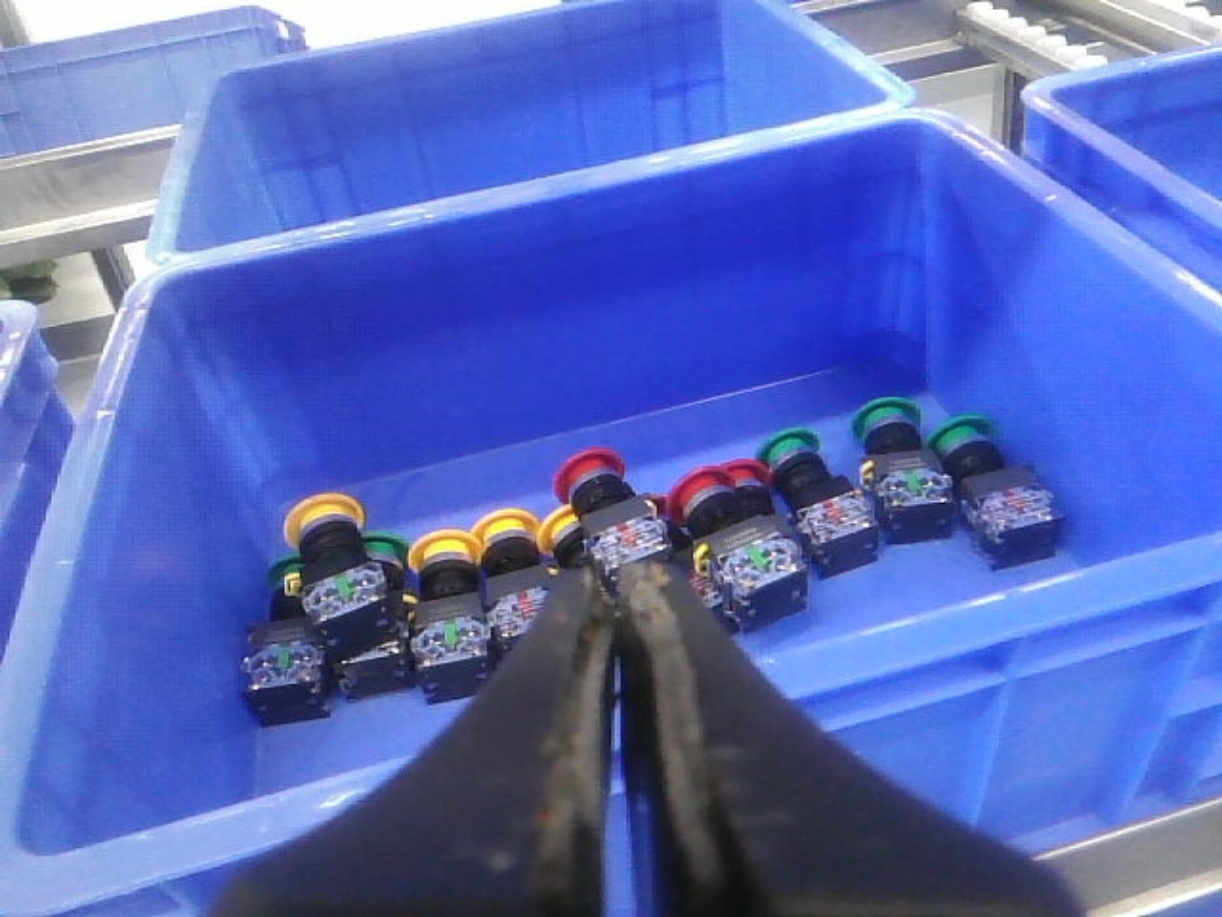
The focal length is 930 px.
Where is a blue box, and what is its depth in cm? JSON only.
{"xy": [1148, 128], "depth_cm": 53.9}
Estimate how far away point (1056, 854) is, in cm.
34.3
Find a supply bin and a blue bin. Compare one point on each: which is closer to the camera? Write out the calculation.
Supply bin: pixel (35, 421), depth ≈ 42.6 cm
Blue bin: pixel (316, 138), depth ≈ 74.8 cm
Compare the depths: 42.6 < 74.8
Closer: supply bin
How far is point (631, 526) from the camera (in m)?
0.437
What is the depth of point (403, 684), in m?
0.439
